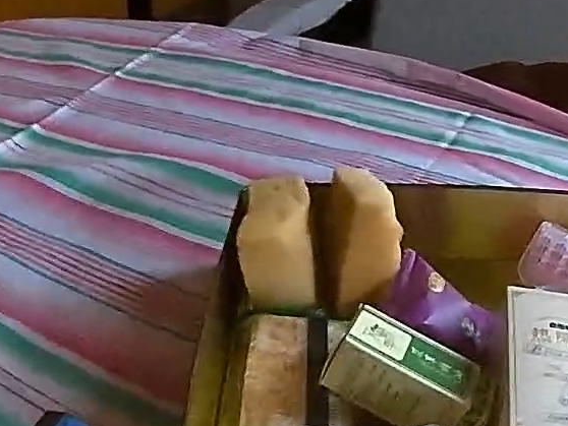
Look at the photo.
**If I poke the white box located at (561, 365) on its right side, will it slide toward the centre of the photo?**
yes

**If the white box located at (561, 365) were knocked straight sideways toward the farther of the photo's left and right edges, which edge would it head for, right or left?**
left

